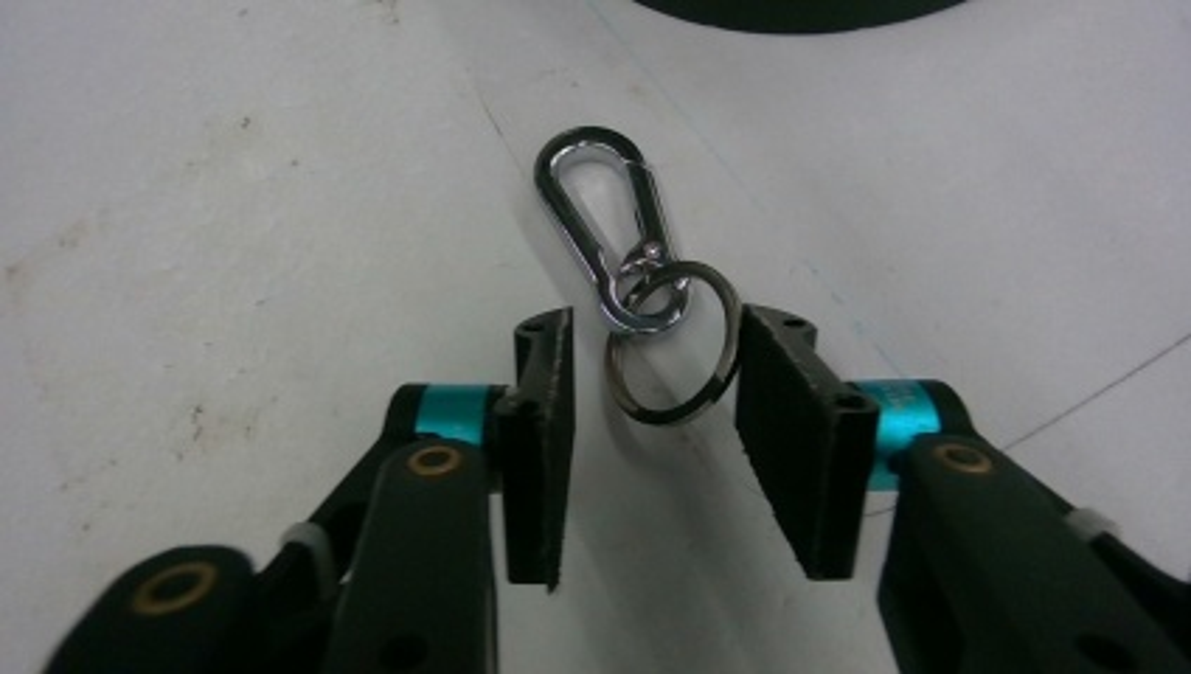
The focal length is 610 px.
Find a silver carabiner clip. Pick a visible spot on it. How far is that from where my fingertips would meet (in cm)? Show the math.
Where the fingertips would meet: at (643, 371), depth ≈ 11.2 cm
Silver carabiner clip: at (588, 144), depth ≈ 13.3 cm
Ahead = object depth - fingertip depth = 13.3 - 11.2 = 2.1 cm
Right of the fingertips ≈ -1.0 cm
Down from the fingertips ≈ -4.8 cm
Total distance = √(ahead² + right² + down²) = √(2.1² + (-1.0)² + (-4.8)²) = 5.3 cm
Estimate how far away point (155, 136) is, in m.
0.158
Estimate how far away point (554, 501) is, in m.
0.074
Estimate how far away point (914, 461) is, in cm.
6.5
